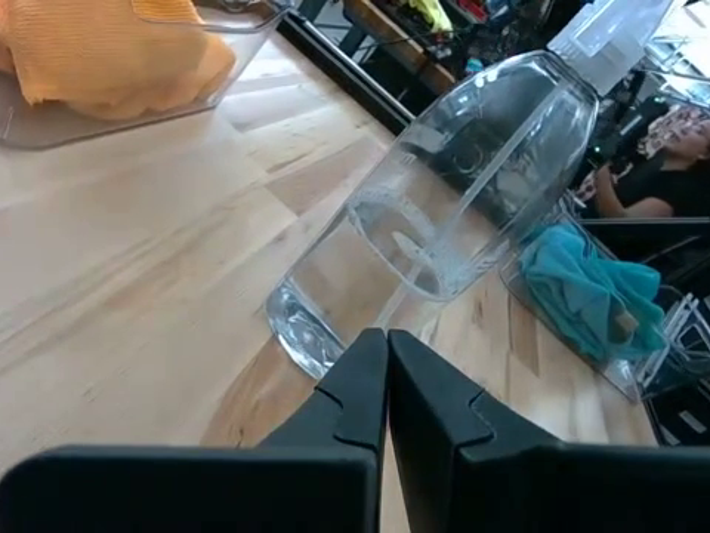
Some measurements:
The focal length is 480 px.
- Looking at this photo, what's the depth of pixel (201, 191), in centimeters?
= 33.0
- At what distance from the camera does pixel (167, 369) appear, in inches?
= 8.8
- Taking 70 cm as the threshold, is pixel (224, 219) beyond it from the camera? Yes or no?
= no
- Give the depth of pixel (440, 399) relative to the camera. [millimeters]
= 71
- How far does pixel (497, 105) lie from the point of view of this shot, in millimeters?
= 206
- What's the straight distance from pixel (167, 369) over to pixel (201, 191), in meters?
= 0.148
